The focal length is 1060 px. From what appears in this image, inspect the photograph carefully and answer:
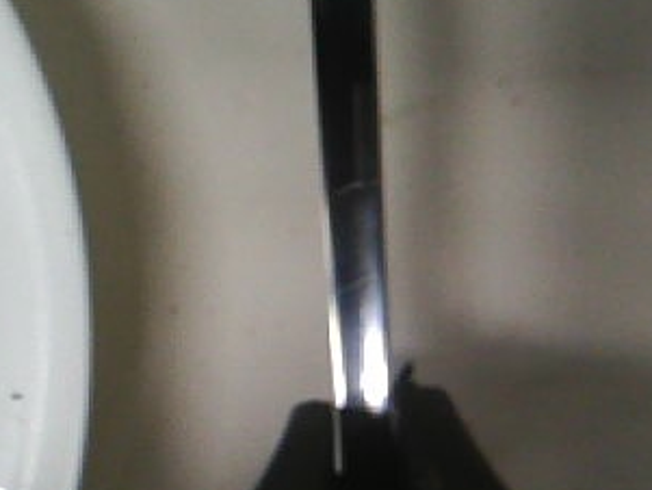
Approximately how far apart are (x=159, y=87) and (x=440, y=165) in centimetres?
4.1

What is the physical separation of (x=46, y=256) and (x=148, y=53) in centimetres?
3.1

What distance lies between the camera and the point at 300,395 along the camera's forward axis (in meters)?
0.143

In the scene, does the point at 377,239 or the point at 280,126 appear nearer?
the point at 377,239

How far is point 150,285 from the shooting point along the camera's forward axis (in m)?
0.146

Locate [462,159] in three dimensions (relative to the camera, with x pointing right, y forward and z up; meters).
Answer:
(0.018, 0.142, 0.011)

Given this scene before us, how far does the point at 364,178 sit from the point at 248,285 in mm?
36

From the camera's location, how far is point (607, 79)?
14.0 cm

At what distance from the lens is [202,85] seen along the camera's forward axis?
14.7 centimetres

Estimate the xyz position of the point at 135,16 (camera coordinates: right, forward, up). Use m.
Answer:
(-0.027, 0.148, 0.032)

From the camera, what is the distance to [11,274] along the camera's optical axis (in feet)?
0.471

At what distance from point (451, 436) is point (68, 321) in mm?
59

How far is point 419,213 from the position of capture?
14.2 centimetres

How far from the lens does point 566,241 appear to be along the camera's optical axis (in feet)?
0.457

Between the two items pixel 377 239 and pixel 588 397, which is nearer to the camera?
pixel 377 239

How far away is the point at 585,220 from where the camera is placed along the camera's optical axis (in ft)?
0.457

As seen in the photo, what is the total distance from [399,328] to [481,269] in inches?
0.52

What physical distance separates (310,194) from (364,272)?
0.031 meters

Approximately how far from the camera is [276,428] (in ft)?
0.468

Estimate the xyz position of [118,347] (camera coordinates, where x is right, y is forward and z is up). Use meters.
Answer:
(-0.028, 0.146, -0.014)
